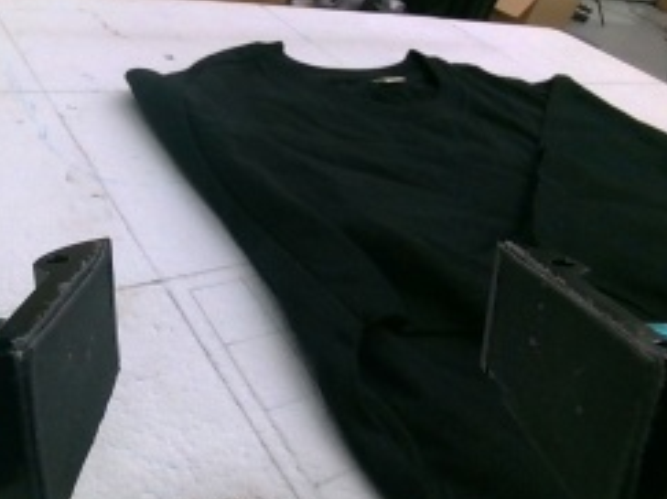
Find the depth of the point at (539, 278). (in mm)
92
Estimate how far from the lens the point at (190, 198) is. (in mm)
225
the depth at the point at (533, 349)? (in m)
0.093
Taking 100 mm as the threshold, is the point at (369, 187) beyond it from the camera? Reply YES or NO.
YES
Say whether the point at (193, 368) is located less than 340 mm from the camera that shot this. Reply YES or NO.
YES
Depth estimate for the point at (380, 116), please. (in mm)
329
